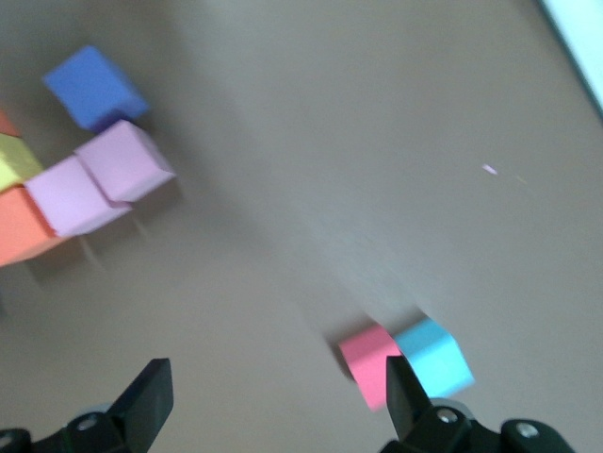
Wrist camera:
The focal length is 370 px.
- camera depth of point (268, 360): 18.0 in
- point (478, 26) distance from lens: 17.5 in
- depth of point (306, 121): 17.2 in
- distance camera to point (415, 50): 17.3 in
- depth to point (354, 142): 17.5 in
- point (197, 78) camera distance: 16.6 in
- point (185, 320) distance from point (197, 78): 11.4 in
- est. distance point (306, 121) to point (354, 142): 2.5 in
